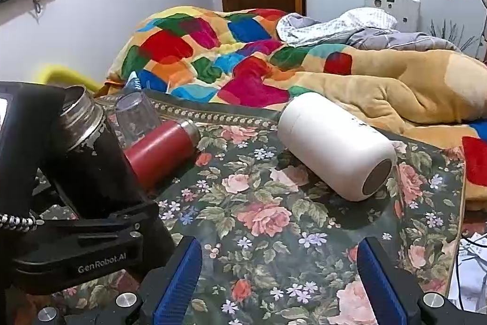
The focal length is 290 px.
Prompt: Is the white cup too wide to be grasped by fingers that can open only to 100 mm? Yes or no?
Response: No

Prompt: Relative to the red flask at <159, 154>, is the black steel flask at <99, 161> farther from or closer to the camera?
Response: Closer

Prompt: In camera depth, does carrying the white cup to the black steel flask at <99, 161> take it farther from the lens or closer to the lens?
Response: Closer

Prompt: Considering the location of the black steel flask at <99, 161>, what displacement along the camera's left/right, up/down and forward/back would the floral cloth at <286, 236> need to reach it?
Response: Left by 125 mm / up by 77 mm / back by 147 mm

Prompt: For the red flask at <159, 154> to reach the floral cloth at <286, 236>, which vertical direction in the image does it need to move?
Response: Down

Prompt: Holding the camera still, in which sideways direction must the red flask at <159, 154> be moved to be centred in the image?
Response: Right

